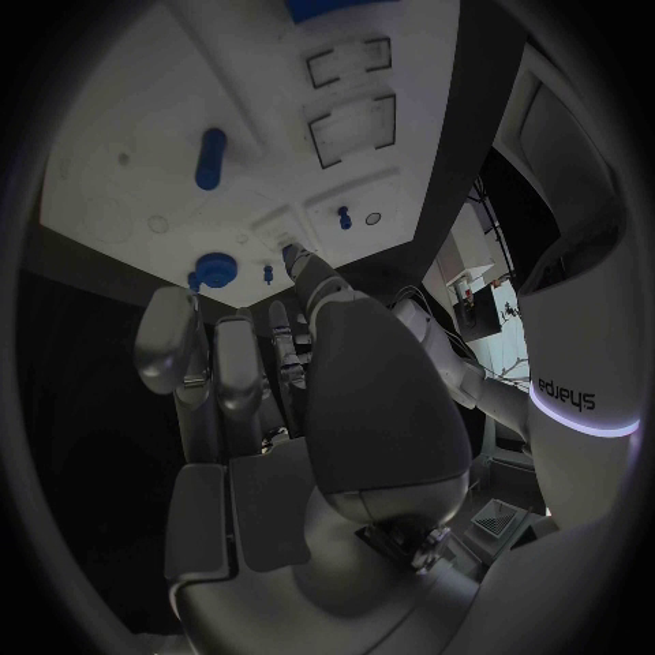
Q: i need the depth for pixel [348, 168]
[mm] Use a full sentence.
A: The z-distance from the camera to pixel [348, 168] is 157 mm.
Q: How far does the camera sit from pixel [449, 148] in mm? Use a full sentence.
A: Pixel [449, 148] sits 142 mm from the camera.
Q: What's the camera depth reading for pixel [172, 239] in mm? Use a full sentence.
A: The camera is separated from pixel [172, 239] by 160 mm.
